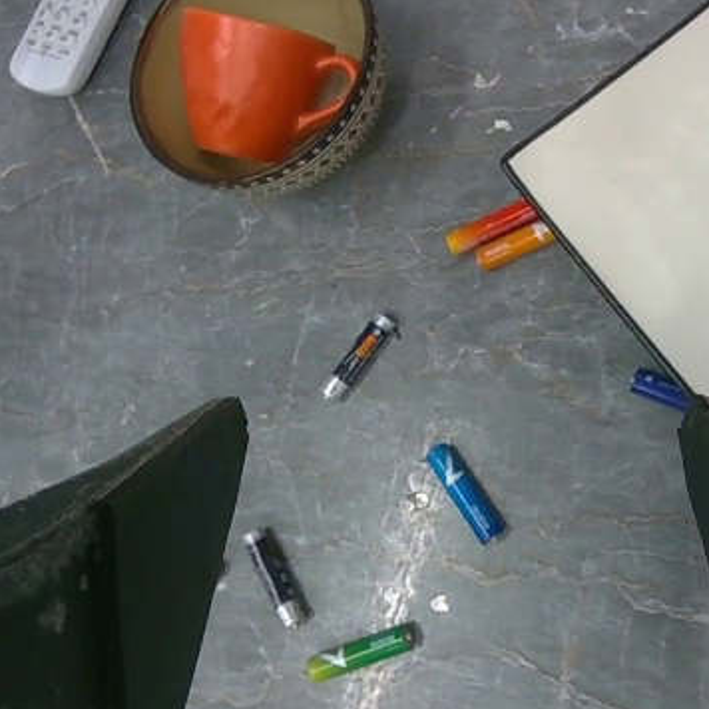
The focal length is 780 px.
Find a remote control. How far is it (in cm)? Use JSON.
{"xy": [78, 12], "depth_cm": 40.3}
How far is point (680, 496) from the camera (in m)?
0.29
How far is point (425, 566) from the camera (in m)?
0.31
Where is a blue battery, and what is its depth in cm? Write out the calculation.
Location: (445, 461)
Edges: (436, 447), (497, 538)
Span in pixels = sqrt((497 - 436)^2 + (538 - 447)^2) = 110 px
Real span ≈ 4.3 cm
Depth = focal length * real span / span in pixels = 780 * 4.3 / 110 = 30.5 cm
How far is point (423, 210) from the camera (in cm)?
34.6
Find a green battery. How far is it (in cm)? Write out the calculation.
Location: (369, 650)
Edges: (306, 672), (418, 633)
Span in pixels = sqrt((418 - 306)^2 + (672 - 633)^2) = 119 px
Real span ≈ 4.8 cm
Depth = focal length * real span / span in pixels = 780 * 4.8 / 119 = 31.5 cm
